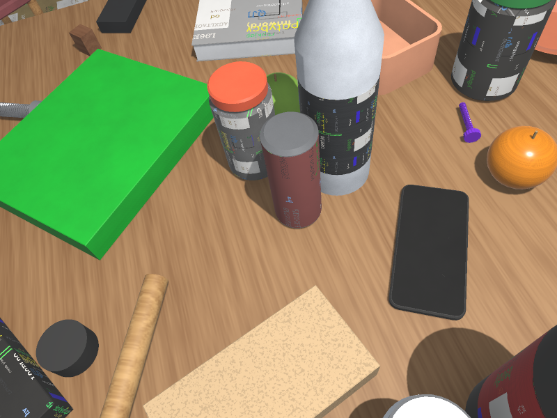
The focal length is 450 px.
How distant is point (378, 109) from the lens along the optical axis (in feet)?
1.90

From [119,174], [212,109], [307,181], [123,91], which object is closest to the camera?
[307,181]

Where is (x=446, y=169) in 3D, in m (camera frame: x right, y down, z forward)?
(0.196, -0.046, 0.519)

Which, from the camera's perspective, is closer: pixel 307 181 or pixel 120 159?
pixel 307 181

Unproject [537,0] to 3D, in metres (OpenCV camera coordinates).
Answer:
(0.261, -0.210, 0.449)

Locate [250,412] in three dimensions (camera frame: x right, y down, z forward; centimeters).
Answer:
(-2.3, 16.8, 36.7)

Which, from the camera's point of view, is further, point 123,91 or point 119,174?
point 123,91

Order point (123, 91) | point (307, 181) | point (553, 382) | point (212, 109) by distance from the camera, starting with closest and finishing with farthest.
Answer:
point (553, 382), point (307, 181), point (212, 109), point (123, 91)

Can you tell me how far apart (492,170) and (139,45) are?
548 millimetres

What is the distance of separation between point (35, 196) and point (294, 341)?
0.34 m

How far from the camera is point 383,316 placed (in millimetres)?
435

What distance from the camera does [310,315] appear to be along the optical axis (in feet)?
1.33

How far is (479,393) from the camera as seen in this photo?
35.4cm

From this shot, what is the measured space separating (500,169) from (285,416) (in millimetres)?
326

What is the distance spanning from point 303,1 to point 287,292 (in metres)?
0.50

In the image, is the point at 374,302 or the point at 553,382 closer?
the point at 553,382

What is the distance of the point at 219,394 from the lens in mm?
377

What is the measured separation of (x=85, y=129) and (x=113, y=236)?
154 mm

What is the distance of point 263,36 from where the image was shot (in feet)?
2.09

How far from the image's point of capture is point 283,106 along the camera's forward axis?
53.5 centimetres

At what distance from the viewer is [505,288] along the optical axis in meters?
0.44

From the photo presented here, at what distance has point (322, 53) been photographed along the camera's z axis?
35.6cm

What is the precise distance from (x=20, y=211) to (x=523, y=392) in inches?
20.12
